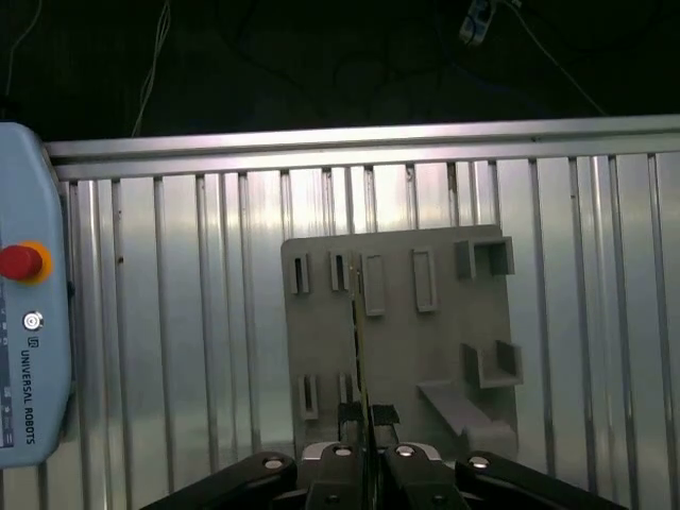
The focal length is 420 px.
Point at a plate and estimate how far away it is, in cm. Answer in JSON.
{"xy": [446, 320], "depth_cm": 38.9}
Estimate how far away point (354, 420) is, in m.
0.139
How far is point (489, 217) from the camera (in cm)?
40.1
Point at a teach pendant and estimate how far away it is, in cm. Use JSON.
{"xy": [27, 352], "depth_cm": 35.3}
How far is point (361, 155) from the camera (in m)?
0.399
